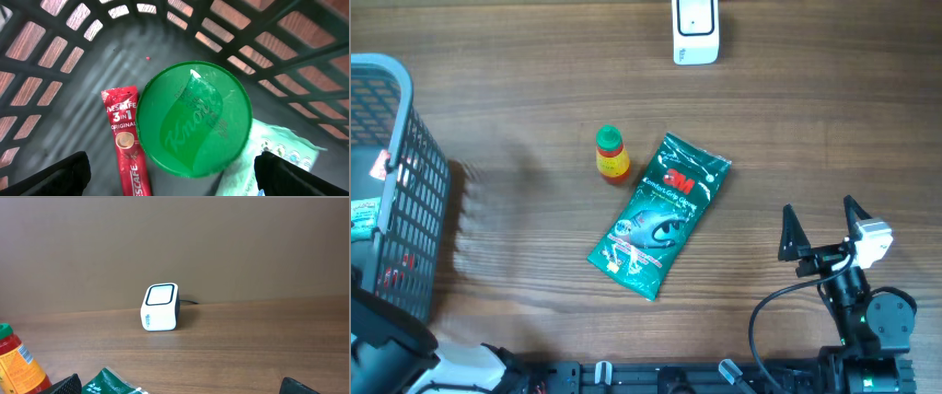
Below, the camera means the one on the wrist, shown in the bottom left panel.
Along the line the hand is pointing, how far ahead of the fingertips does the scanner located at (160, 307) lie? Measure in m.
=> 0.402 metres or so.
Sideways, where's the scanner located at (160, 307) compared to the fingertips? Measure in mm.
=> Looks like 53 millimetres left.
